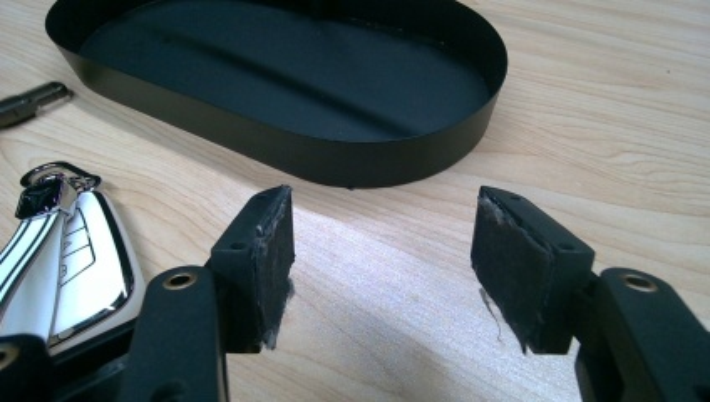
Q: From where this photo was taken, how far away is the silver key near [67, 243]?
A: Approximately 13.7 cm.
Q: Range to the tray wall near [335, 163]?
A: Approximately 16.3 cm.
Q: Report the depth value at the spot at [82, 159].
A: Approximately 19.1 cm.
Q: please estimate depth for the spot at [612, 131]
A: Approximately 19.7 cm.
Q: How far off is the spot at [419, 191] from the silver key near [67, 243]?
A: Approximately 14.6 cm.
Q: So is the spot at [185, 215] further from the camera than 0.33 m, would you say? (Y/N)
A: N.
